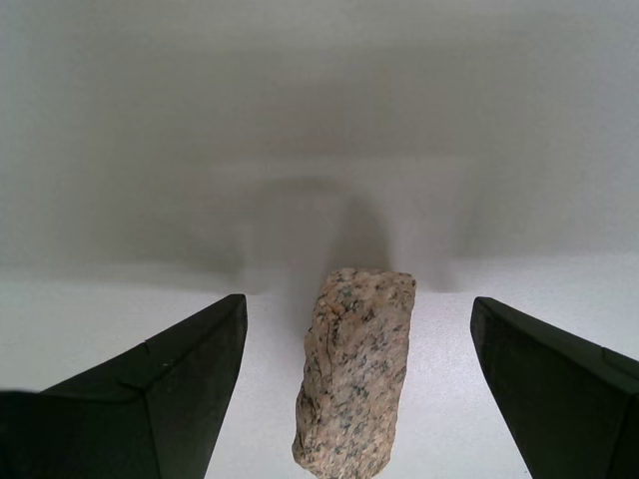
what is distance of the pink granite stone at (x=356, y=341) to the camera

81 millimeters

